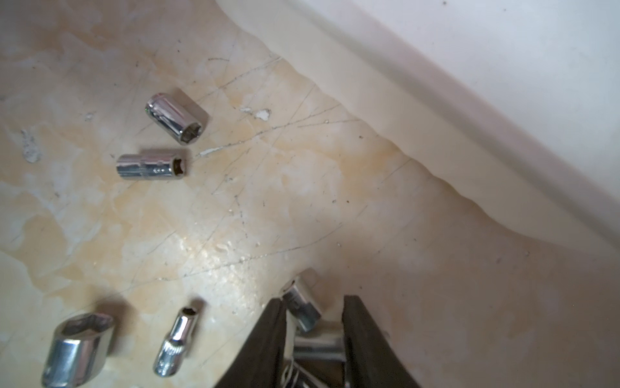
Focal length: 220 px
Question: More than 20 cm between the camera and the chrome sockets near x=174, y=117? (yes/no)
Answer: No.

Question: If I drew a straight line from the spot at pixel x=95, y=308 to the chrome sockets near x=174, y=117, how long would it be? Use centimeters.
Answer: About 9.9 cm.

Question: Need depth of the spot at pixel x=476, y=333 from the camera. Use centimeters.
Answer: About 11.1 cm.

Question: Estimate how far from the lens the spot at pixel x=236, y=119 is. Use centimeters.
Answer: About 11.3 cm.

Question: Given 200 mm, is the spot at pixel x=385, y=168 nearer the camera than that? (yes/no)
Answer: Yes.

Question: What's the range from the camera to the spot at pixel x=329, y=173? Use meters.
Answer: About 0.113 m.

